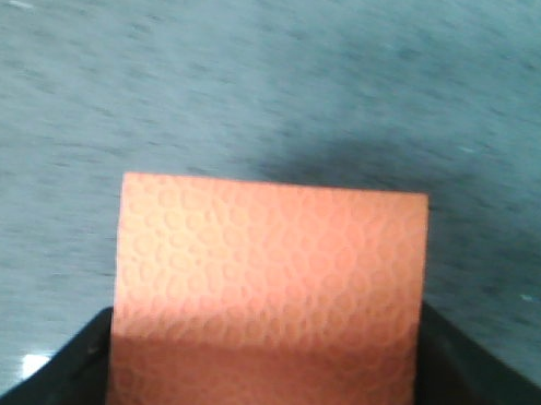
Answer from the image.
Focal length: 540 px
Find the depth of the orange cube near (x=271, y=305).
Answer:
9.3 centimeters.
What's the distance from my viewpoint to the spot at (x=234, y=398)?
Answer:
9.0 centimeters.
How much distance lies between the orange cube near (x=271, y=305) and the spot at (x=69, y=155), point to point?
Answer:
15.3 centimeters.
